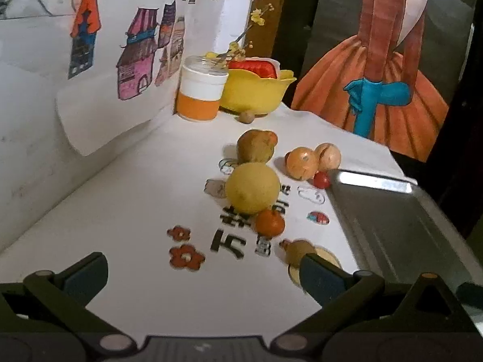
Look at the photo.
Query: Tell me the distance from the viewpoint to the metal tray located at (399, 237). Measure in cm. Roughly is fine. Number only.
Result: 33
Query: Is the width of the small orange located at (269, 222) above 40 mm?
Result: No.
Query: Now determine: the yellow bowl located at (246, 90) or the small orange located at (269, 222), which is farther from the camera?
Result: yellow bowl
